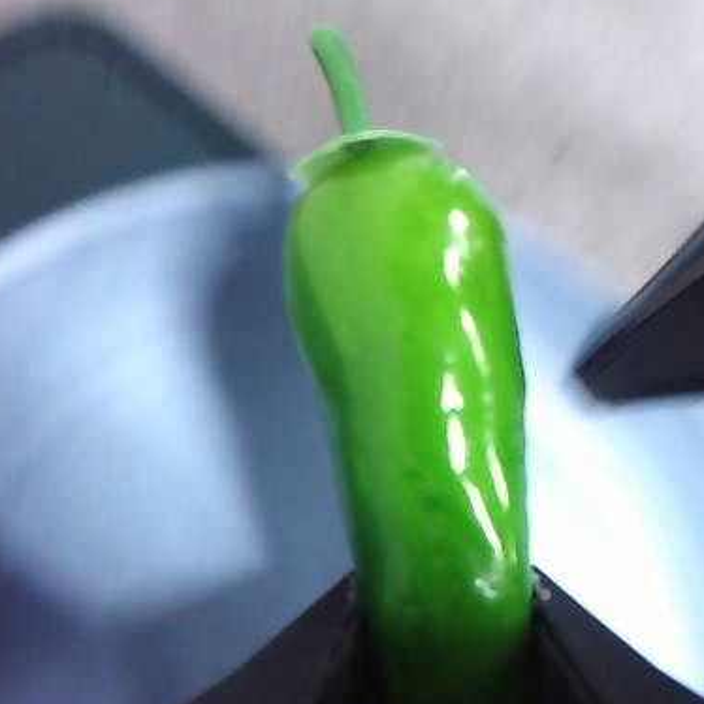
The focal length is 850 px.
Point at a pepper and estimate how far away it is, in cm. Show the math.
Location: (420, 462)
Opposite edges: (341, 461), (524, 435)
Size in pixels = √((524 - 341)² + (461 - 435)²) = 185 px
Real size ≈ 2.4 cm
Distance = focal length × real size / size in pixels = 850 × 2.4 / 185 = 11.0 cm
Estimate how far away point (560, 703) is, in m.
0.10
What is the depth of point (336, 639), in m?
0.10
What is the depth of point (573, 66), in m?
0.50
